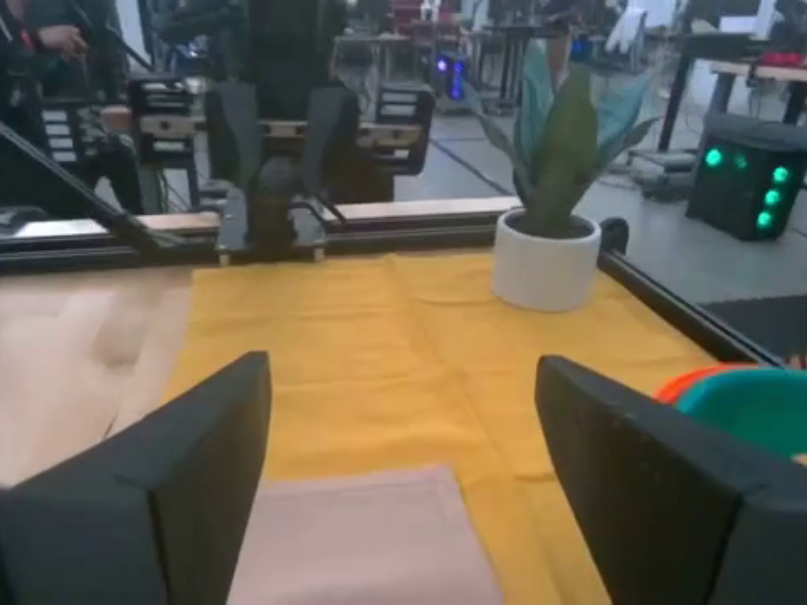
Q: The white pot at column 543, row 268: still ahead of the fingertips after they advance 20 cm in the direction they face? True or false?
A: True
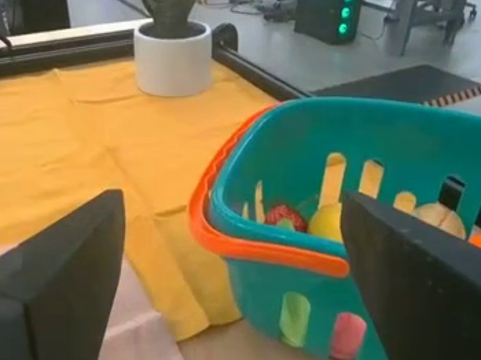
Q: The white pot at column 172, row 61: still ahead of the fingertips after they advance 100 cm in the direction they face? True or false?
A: False
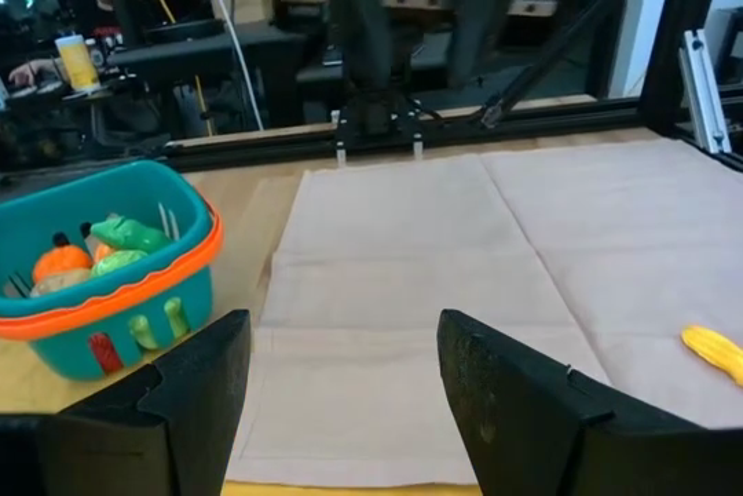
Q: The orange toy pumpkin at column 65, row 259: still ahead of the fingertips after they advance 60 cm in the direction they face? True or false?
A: False
